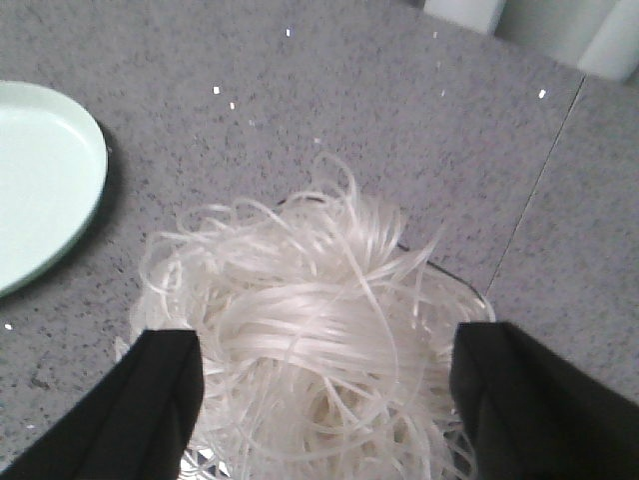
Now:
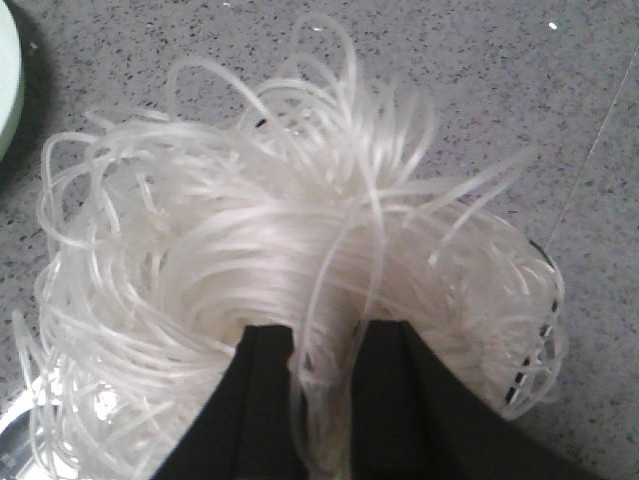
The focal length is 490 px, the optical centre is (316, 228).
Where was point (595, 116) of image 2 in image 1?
[520, 203]
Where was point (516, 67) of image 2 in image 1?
[461, 168]
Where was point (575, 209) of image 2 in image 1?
[507, 269]
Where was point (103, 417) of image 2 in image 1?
hidden
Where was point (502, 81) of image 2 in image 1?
[451, 177]
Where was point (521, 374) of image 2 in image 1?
hidden
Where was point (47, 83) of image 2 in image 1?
[120, 176]
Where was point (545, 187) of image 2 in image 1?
[485, 253]
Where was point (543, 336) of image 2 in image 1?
hidden
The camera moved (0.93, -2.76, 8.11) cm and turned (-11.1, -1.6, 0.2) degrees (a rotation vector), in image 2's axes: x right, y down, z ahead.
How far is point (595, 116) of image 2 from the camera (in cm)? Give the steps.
Same point in image 1: (520, 203)
Lens distortion: small
Corrected for the turn = (520, 203) rotated by (11.1, 1.6, -0.2) degrees = (542, 104)
Disparity in x = 542 - 595 = -53 px
Pixels from centre = 542 - 316 = 226 px
Depth = (focal length × move right - pixels from centre × move ahead) / disparity = (490 × 0.93 - 226 × 8.11) / (-53) = (455.7 - 1832.86) / (-53) = -1377.16 / (-53) = 26.0 cm
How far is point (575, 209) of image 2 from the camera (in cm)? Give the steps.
Same point in image 1: (507, 269)
Lens distortion: small
Corrected for the turn = (507, 269) rotated by (11.1, 1.6, -0.2) degrees = (524, 173)
Disparity in x = 524 - 575 = -51 px
Pixels from centre = 524 - 316 = 208 px
Depth = (focal length × move right - pixels from centre × move ahead) / disparity = (490 × 0.93 - 208 × 8.11) / (-51) = (455.7 - 1686.88) / (-51) = -1231.18 / (-51) = 24.1 cm
